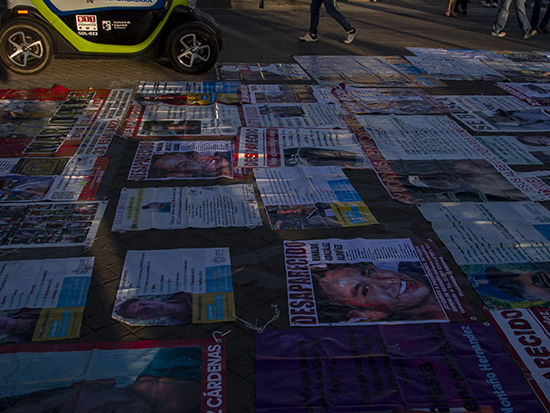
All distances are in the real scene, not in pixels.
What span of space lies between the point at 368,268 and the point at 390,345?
0.71m

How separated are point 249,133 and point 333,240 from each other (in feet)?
7.20

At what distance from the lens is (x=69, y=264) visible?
359 cm

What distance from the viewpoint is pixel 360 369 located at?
2722 millimetres

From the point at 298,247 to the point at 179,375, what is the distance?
4.19 ft

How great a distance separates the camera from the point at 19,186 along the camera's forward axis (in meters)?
4.65

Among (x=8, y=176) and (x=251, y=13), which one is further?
(x=251, y=13)

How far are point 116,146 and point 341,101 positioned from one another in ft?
8.34

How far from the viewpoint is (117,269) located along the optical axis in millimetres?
3567

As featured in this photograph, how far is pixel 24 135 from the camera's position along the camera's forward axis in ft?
18.7

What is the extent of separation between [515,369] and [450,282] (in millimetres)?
747

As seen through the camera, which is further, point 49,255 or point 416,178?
point 416,178

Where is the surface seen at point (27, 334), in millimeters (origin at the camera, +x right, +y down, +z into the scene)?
(-1089, 571, 3008)

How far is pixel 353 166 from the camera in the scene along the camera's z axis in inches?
200

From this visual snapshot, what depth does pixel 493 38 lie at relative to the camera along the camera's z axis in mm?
11394

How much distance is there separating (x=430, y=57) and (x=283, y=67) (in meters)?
2.37

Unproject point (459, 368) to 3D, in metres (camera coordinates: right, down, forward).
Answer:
(0.81, 0.70, 2.72)

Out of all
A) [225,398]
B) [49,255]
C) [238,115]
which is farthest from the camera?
[238,115]

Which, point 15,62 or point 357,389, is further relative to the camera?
point 15,62

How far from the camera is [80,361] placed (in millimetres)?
2790

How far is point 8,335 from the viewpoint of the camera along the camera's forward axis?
301 centimetres

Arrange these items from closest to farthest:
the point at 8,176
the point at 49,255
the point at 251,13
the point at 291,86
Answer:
1. the point at 49,255
2. the point at 8,176
3. the point at 291,86
4. the point at 251,13

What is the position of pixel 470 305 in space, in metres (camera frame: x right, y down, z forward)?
(1.01, 0.51, 3.19)
